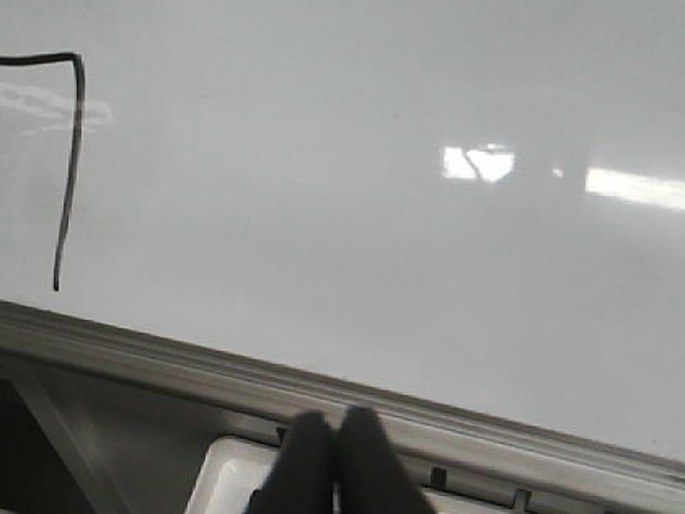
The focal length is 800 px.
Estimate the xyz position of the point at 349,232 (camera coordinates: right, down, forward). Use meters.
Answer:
(0.002, -0.008, 0.266)

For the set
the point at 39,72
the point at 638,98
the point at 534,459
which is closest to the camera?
the point at 638,98

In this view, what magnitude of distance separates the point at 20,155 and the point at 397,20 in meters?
0.146

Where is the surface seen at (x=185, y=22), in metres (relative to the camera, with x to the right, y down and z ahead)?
(-0.053, -0.079, 0.267)

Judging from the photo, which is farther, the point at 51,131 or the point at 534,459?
the point at 51,131

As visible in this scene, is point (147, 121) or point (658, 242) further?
point (147, 121)

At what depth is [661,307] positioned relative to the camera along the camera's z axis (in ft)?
0.807

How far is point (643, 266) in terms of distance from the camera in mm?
245

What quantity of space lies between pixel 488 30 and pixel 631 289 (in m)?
0.091

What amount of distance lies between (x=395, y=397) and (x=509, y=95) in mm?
106

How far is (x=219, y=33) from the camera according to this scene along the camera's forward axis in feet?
0.870

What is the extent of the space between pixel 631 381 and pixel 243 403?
13.0 centimetres

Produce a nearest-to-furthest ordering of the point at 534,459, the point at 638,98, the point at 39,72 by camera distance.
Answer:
the point at 638,98
the point at 534,459
the point at 39,72

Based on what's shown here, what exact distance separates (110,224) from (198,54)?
0.069 metres

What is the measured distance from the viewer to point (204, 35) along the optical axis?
0.267m

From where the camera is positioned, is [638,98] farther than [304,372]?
No

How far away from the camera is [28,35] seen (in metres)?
0.282

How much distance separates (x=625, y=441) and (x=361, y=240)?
10.5 centimetres

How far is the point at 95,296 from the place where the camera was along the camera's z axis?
0.294 meters

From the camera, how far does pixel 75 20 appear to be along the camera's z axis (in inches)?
10.90

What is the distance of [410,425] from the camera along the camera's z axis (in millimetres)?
270

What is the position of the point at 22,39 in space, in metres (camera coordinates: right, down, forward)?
(-0.114, -0.077, 0.283)

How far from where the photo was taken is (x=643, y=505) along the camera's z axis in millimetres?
254
